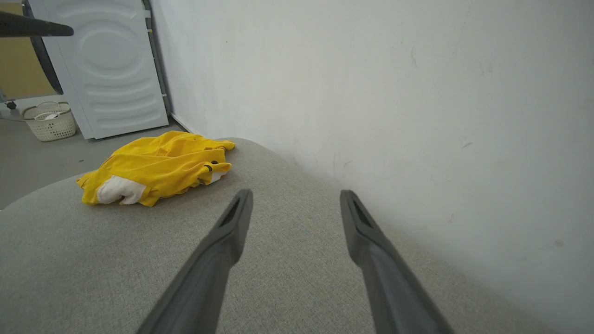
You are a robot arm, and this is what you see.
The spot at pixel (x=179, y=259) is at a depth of 0.256 m.
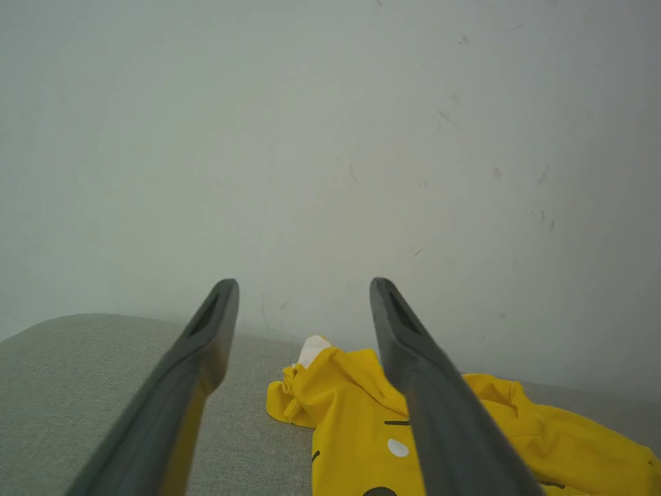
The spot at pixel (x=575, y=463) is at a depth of 0.254 m.
